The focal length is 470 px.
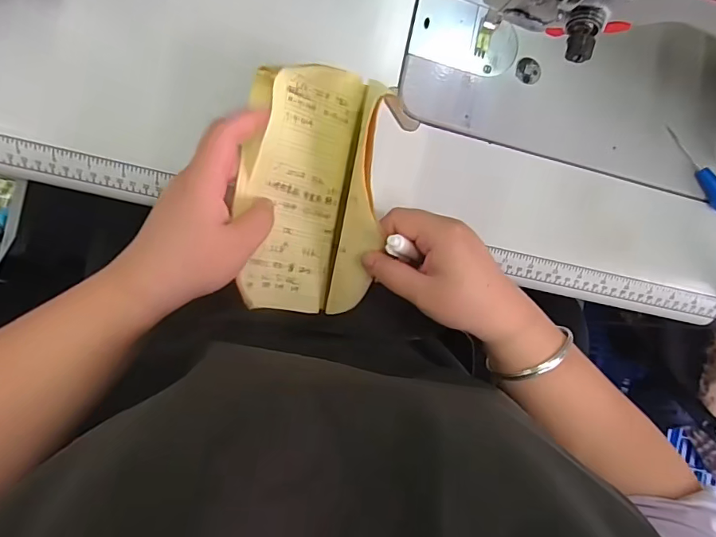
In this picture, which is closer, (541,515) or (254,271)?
(541,515)

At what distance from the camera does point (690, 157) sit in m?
0.44

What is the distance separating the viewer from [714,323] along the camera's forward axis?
1.503ft

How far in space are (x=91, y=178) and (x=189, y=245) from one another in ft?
0.54

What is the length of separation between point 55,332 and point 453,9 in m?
0.40

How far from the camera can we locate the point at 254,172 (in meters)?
0.34

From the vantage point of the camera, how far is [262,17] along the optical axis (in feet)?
1.42

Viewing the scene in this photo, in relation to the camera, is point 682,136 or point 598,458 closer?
point 598,458

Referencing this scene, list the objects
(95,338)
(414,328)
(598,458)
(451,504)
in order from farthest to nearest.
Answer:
(414,328) > (598,458) > (95,338) > (451,504)

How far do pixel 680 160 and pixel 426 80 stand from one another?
0.867 ft

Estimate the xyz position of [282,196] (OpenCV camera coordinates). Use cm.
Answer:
(-5.5, -5.4, 35.2)

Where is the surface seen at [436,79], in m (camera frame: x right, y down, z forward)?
(0.071, -0.168, 0.414)

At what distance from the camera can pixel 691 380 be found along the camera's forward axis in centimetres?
75.2

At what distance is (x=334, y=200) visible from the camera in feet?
1.22

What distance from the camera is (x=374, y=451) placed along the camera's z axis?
0.742 ft

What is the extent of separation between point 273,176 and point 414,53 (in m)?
0.18

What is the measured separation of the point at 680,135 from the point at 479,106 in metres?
0.20

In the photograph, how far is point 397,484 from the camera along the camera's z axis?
21.4 cm

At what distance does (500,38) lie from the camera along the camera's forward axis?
423 millimetres

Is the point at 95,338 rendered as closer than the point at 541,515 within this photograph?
No

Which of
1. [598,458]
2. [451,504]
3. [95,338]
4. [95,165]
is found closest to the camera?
[451,504]

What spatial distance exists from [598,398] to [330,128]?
0.28 metres

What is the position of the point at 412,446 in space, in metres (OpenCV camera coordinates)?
(0.027, 0.087, 0.227)
